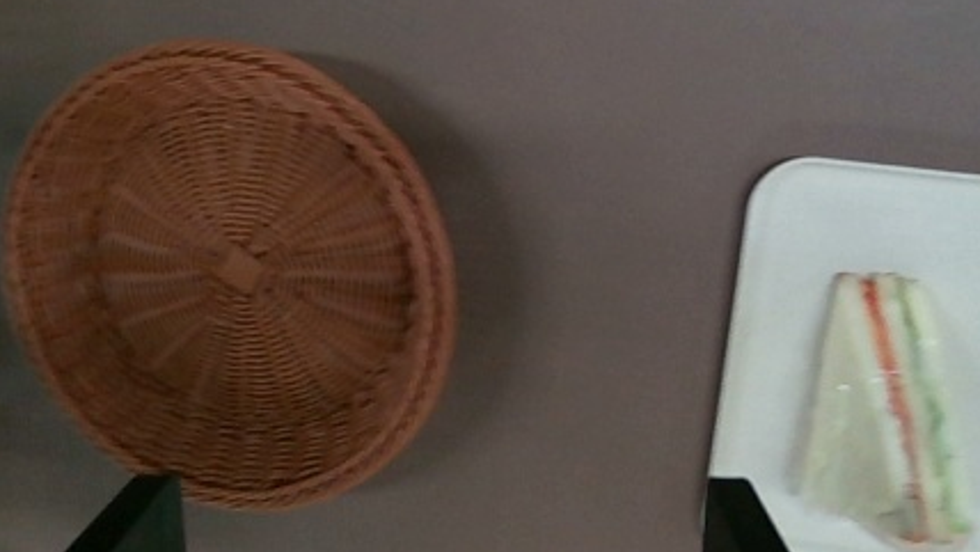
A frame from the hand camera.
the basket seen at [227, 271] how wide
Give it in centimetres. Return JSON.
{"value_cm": 28.7}
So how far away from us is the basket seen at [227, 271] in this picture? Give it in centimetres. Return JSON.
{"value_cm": 57.2}
